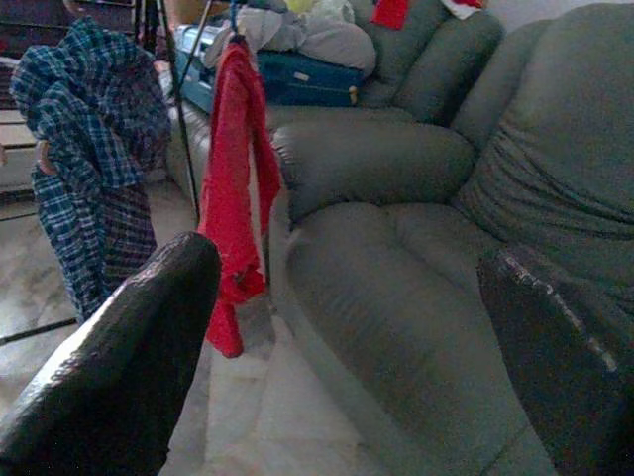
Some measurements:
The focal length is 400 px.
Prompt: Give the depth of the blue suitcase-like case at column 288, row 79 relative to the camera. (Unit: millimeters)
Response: It's about 1080 millimeters away.

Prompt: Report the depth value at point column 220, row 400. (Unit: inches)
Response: About 34.5 inches.

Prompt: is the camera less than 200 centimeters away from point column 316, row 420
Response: Yep.

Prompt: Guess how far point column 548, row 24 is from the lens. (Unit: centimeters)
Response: The camera is 94.3 centimeters from point column 548, row 24.

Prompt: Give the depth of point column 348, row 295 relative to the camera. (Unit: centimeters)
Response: Depth: 70.8 centimeters.

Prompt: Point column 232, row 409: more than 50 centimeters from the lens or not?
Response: Yep.

